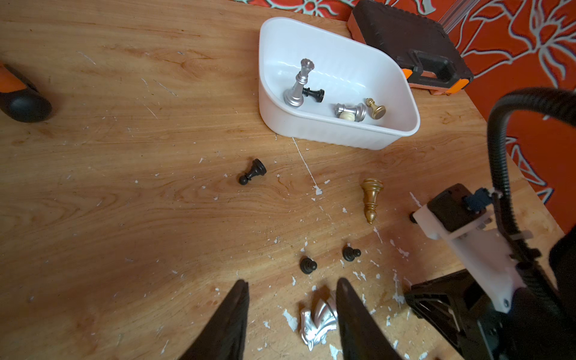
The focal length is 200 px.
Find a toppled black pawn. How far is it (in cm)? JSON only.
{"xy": [259, 170], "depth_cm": 23.9}
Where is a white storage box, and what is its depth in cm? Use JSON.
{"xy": [355, 71], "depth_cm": 36.4}
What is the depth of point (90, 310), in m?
0.159
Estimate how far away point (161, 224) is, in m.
0.198
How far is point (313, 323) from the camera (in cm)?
19.9
